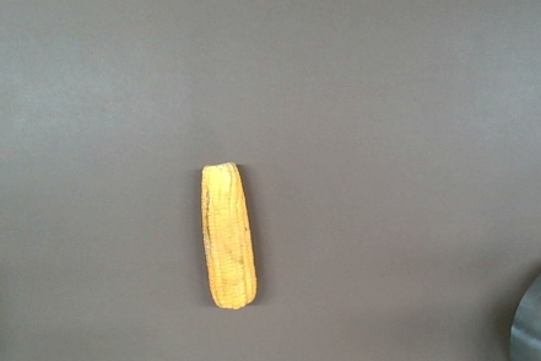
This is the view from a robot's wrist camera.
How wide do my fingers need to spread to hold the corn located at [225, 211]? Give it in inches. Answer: roughly 1.9 in
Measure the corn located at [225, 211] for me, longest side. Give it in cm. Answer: It's about 15.2 cm long.
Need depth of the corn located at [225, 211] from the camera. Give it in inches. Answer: Approximately 19.2 in.
